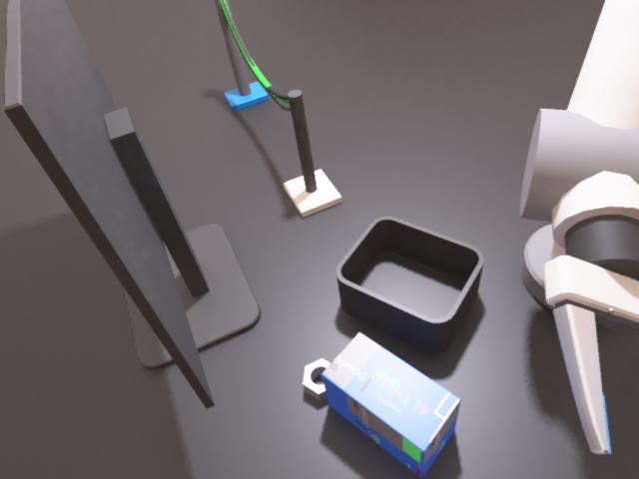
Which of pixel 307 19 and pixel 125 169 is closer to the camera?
pixel 125 169

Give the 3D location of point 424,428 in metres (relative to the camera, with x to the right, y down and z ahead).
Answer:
(0.099, 0.179, 0.459)

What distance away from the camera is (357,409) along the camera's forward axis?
0.50 meters

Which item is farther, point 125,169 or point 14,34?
point 125,169

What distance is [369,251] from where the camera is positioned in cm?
67.7

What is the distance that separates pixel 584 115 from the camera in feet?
1.47

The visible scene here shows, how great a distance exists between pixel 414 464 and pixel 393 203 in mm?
411

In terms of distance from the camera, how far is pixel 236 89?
1.06m

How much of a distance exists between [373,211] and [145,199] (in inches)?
14.24

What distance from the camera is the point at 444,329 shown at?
55.5 cm

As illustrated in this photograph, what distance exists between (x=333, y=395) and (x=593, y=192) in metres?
0.32

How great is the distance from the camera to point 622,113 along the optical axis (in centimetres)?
42.9

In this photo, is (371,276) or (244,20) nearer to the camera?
(371,276)

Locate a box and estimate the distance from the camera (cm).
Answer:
(391, 402), 48.0 cm

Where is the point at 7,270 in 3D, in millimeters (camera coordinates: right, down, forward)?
(-502, 51, 782)

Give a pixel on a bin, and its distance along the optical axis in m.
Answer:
(410, 281), 0.667 m

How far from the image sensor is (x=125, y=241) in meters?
0.34

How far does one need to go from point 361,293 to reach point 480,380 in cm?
16.9

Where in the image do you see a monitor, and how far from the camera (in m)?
(109, 199), 0.349 m

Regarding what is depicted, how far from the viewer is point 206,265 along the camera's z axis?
72.4 cm
